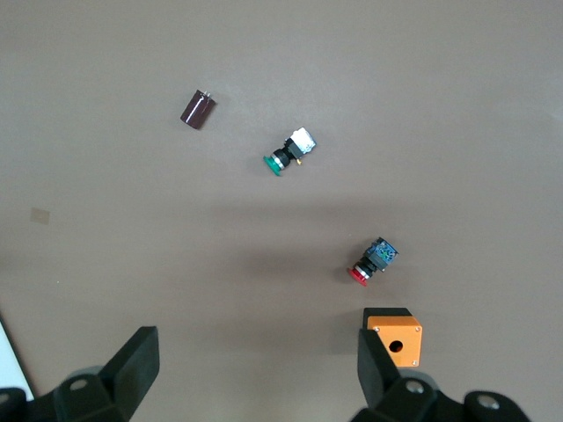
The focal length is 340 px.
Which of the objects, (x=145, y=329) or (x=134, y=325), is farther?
(x=134, y=325)

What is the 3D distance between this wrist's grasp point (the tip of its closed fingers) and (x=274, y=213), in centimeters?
39.4

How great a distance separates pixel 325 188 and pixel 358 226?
3.25 inches

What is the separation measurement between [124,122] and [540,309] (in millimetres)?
759

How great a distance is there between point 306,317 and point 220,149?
0.32 m

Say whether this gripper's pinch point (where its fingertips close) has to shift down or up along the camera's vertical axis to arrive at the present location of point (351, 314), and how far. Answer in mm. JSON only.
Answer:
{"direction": "down", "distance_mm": 116}

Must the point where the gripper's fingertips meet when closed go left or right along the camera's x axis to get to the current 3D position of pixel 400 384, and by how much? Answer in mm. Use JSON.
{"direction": "right", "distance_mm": 48}

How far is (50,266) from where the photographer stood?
57.2 cm

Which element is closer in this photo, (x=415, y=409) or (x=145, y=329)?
(x=415, y=409)

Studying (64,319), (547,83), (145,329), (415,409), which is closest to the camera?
(415,409)

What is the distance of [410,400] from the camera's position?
0.323 feet

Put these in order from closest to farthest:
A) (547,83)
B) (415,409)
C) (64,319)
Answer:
(415,409), (547,83), (64,319)

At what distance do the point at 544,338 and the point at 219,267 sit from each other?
0.58 meters

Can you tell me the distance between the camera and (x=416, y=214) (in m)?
0.55

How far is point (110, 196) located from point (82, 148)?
0.09 meters

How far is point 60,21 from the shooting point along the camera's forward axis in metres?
0.50

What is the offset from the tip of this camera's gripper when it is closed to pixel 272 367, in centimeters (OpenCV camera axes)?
(-1.0, 21.6, 44.0)

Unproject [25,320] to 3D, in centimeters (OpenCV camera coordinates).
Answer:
(-45.1, 18.9, 59.0)

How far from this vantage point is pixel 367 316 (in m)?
0.58

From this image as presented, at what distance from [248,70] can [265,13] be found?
0.277 ft

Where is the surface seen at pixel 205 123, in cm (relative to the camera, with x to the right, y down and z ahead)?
(-12.1, -13.8, 52.7)

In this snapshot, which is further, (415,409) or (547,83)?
(547,83)

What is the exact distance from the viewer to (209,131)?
53.0 centimetres

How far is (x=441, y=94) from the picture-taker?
51.8 cm

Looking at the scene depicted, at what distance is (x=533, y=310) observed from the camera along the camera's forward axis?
0.58 m

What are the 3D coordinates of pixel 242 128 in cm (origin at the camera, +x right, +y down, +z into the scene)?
(-6.4, -13.0, 52.9)

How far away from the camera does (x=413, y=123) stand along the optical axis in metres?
0.53
